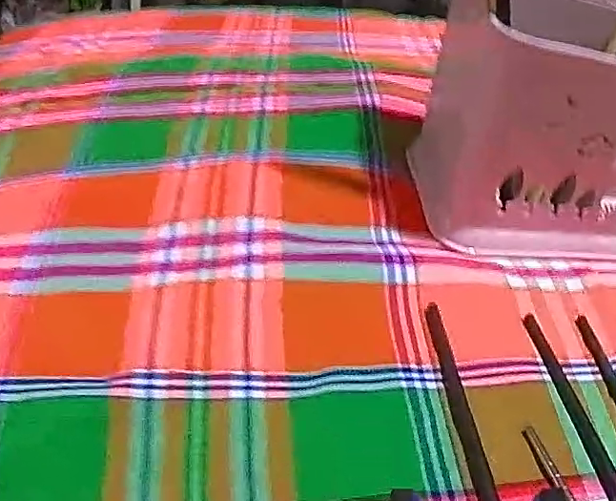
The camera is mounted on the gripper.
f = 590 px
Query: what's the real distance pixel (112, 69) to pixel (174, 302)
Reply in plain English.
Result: Roughly 243 mm.
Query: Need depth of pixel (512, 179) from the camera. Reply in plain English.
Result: Depth: 254 mm.
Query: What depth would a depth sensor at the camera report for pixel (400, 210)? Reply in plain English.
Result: 292 mm or so.
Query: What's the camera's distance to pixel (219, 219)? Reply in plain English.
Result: Looks like 271 mm.
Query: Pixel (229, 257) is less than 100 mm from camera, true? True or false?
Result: False
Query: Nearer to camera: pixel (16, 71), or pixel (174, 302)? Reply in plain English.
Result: Should be pixel (174, 302).
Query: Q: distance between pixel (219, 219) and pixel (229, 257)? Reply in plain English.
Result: Approximately 26 mm.
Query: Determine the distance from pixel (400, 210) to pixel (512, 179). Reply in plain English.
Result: 60 mm or so.
